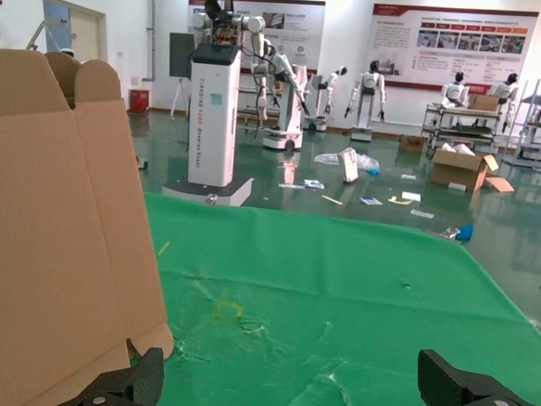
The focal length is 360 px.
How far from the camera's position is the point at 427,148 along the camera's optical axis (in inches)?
218.51

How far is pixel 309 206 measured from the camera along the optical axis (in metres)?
3.138

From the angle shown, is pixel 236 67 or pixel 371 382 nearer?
pixel 371 382

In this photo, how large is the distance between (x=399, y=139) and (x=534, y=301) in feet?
14.374

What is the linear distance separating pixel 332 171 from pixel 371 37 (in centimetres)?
292.9

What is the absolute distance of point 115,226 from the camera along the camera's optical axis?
0.341 metres

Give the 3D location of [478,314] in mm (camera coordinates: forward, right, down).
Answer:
(514, 295, 158)

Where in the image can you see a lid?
(47,234)

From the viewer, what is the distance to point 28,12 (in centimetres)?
435.0

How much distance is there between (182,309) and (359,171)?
4193mm

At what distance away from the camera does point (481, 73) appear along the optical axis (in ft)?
18.530

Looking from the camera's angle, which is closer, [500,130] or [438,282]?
[438,282]

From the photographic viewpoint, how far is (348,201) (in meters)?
3.363

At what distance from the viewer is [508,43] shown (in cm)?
546.3

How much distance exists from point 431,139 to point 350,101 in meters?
1.422

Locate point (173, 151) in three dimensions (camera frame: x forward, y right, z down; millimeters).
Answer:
(4138, -1108, -588)

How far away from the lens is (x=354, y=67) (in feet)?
19.847

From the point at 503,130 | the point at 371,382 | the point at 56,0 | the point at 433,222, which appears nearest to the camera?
the point at 371,382
